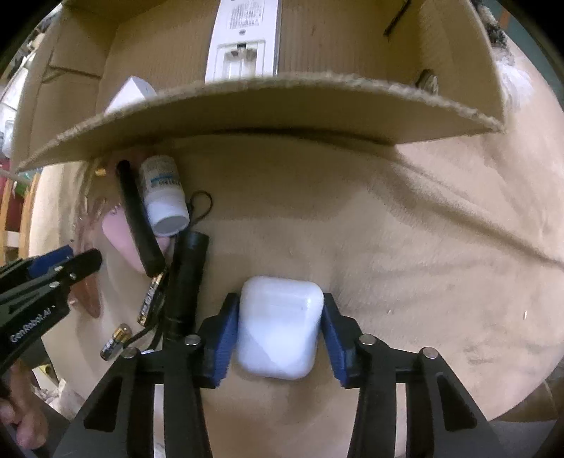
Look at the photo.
How far apart are pixel [179, 213] and pixel [195, 147] in real space, point to point? Give it in m. Roughly is fine.
=> Around 0.05 m, point to point.
Checking: how far is pixel [102, 178] from pixel [390, 303]? Give it in m. Roughly is fine.
=> Looks like 0.21 m.
Measure pixel [292, 183] to pixel [267, 236], straight line. Give it in m. Roughly is fine.
=> Somewhere around 0.03 m.
What depth does the camera see pixel [238, 265] at? Give it in m. Roughly is fine.
=> Close to 0.11 m.
camera to pixel [390, 303] distance pls
Give it in m. Roughly is fine.
=> Close to 0.10 m.
